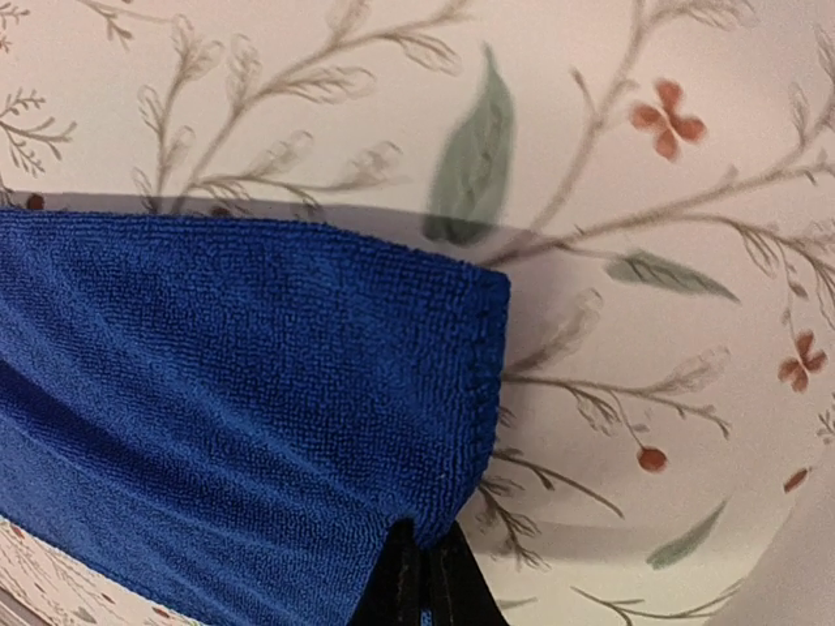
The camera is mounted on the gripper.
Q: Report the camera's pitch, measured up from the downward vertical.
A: about 18°
